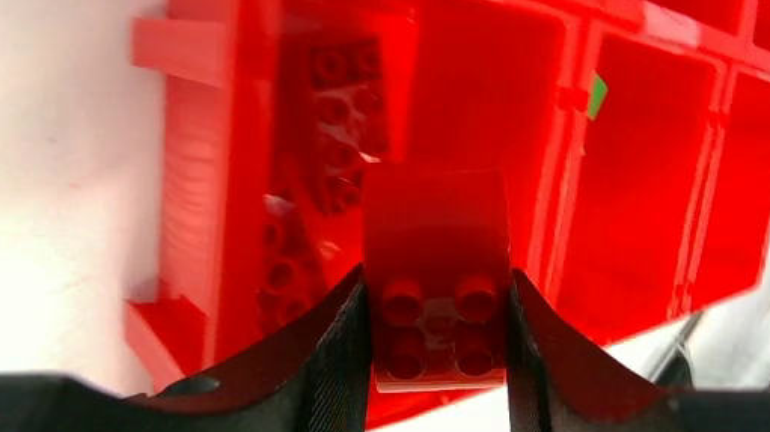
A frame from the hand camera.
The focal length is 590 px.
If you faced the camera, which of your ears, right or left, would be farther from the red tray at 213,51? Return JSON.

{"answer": "left"}

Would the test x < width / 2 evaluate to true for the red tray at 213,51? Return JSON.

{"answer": "yes"}

